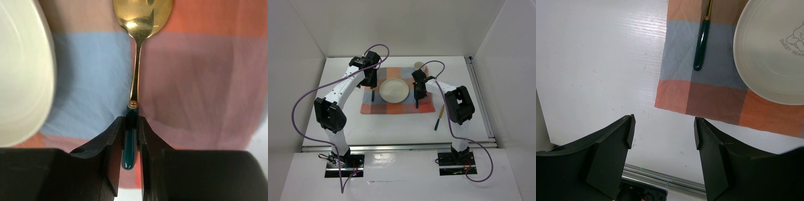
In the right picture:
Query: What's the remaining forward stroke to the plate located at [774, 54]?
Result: Estimated 14.0 cm.
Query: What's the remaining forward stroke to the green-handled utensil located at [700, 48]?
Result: Estimated 16.1 cm.
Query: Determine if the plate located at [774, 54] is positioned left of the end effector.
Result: No
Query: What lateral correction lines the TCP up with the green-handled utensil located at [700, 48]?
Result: My estimate is 5.5 cm right.
